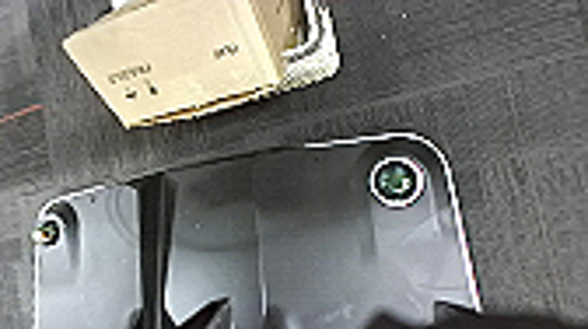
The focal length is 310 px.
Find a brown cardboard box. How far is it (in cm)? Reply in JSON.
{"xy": [176, 57], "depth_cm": 38.7}
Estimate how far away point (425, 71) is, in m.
0.573
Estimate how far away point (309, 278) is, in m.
0.356
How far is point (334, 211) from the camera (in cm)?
35.2
